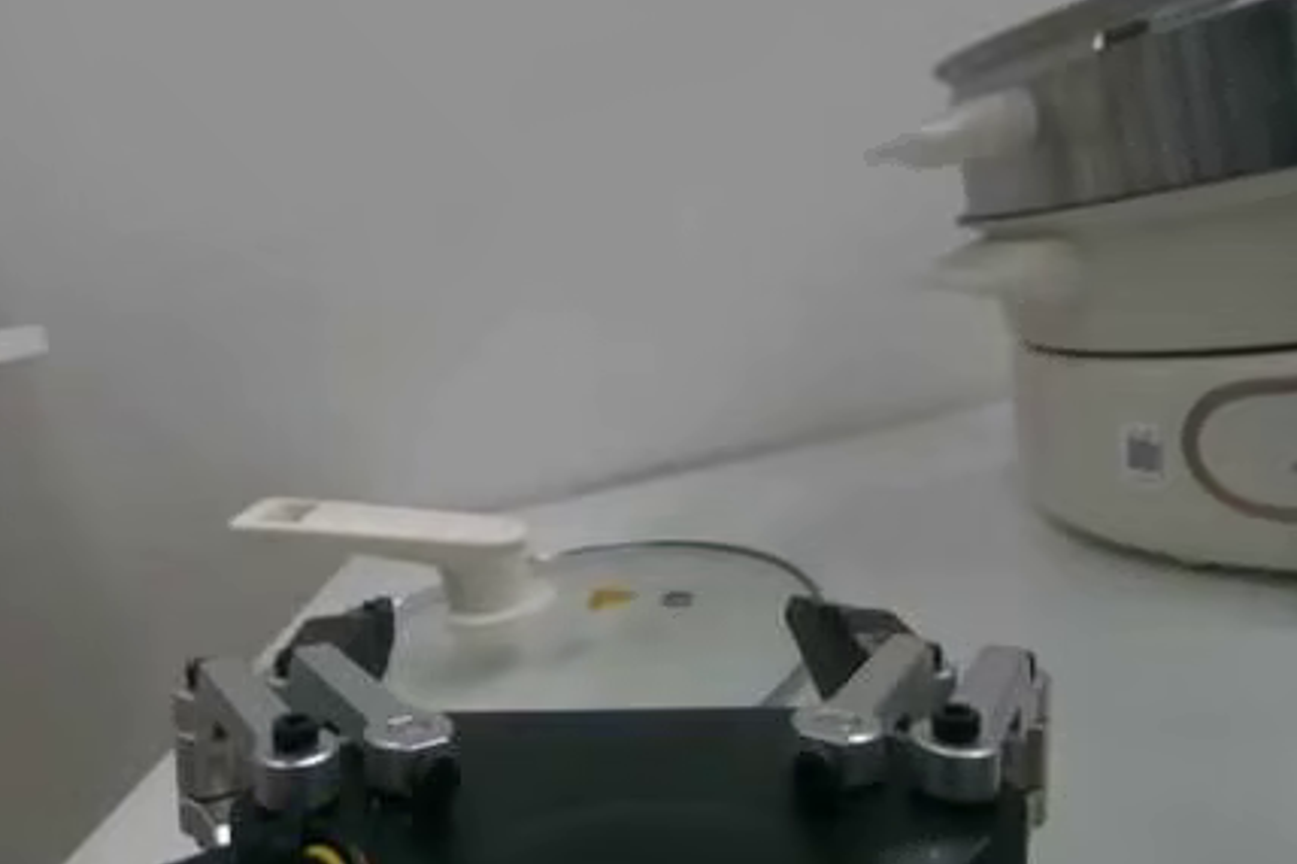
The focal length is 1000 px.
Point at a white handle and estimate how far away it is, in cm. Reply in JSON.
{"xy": [989, 125], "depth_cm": 39.6}
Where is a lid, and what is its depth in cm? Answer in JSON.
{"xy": [659, 629], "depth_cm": 44.0}
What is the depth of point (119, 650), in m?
0.88
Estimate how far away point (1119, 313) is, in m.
0.38
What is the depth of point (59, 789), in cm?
90.8
